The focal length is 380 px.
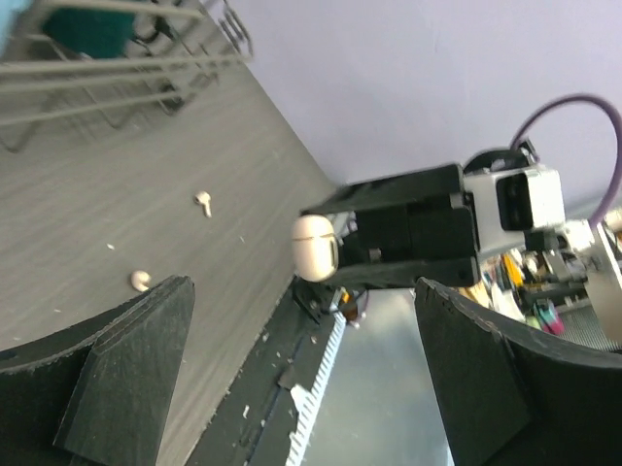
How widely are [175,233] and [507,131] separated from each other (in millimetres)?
636

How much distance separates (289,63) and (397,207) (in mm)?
571

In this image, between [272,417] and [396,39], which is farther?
[396,39]

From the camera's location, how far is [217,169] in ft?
1.808

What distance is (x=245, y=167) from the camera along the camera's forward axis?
0.609 m

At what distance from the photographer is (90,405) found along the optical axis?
7.9cm

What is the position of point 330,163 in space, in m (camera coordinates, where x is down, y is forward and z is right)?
(-0.159, 0.853, 0.042)

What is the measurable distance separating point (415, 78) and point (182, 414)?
2.207ft

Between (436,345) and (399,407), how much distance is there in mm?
610

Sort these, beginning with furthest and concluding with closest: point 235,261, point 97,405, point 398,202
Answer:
1. point 235,261
2. point 398,202
3. point 97,405

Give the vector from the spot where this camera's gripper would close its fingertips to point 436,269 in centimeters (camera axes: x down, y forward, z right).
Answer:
(0.7, 13.4, 9.6)

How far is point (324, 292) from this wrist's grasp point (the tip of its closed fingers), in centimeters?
47.3

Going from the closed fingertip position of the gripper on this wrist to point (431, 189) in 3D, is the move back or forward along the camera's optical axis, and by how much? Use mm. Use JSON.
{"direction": "forward", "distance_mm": 133}

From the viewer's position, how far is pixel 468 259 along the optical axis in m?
0.279

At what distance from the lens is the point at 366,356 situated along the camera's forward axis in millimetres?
647

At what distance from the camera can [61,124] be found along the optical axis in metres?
0.386

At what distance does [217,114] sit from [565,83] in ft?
1.976

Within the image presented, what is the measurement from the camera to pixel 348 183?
866 mm

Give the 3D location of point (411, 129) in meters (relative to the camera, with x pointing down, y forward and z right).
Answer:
(-0.214, 0.772, 0.202)

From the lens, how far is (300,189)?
0.722m

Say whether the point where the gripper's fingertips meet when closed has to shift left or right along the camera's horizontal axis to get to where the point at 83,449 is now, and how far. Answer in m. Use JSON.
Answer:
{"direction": "left", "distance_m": 0.043}

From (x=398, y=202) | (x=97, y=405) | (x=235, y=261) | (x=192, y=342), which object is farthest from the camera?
(x=235, y=261)

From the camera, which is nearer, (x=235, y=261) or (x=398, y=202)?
(x=398, y=202)

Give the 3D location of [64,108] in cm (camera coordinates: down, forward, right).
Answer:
(-13.3, 39.6, -25.9)

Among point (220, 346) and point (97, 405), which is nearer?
point (97, 405)

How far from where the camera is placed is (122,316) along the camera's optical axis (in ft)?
0.316

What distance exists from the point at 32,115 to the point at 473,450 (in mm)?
437
